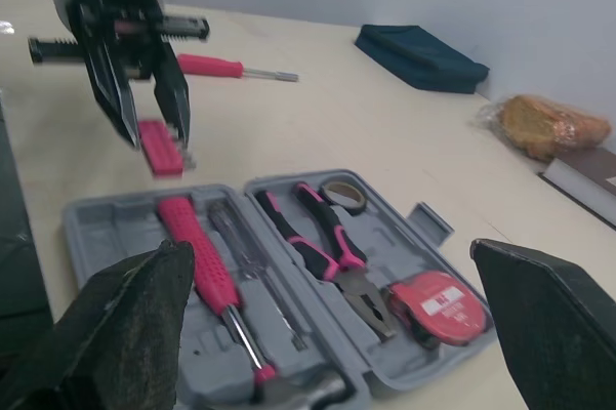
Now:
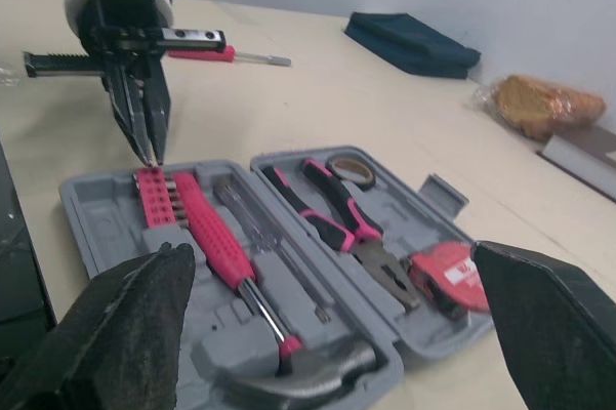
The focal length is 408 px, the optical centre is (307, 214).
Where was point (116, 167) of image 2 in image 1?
[116, 191]
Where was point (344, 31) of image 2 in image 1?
[355, 43]
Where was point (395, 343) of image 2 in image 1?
[364, 374]
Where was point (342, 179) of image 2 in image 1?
[333, 205]
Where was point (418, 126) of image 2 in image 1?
[419, 146]
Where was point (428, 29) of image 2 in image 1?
[439, 42]
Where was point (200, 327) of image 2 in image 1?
[183, 352]
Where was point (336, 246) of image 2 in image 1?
[319, 274]
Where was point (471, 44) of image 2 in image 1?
[480, 59]
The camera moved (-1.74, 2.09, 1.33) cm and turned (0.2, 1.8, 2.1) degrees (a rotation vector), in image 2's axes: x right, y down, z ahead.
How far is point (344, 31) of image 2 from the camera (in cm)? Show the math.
Match in image 1: (355, 43)
Lens distortion: small
Corrected for the turn = (355, 43) rotated by (-0.2, -1.8, -2.1) degrees = (336, 44)
Parallax in y = 44 − 31 = 13 px
Pixels from centre = 44 − 214 = -170 px
Depth = (focal length × move down − pixels from centre × move ahead) ÷ parallax = (408 × 2.09 − (-170) × 1.33) ÷ 13 = (852.72 − (-226.1)) ÷ 13 = 1078.82 ÷ 13 = 83.0 cm
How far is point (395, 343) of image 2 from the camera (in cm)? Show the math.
Match in image 1: (364, 374)
Lens distortion: small
Corrected for the turn = (364, 374) rotated by (-0.2, -1.8, -2.1) degrees = (357, 373)
Parallax in x = 357 − 395 = -38 px
Pixels from centre = 357 − 307 = 50 px
Depth = (focal length × move right − pixels from centre × move ahead) ÷ parallax = (408 × (-1.74) − 50 × 1.33) ÷ (-38) = (-709.92 − 66.5) ÷ (-38) = -776.42 ÷ (-38) = 20.4 cm
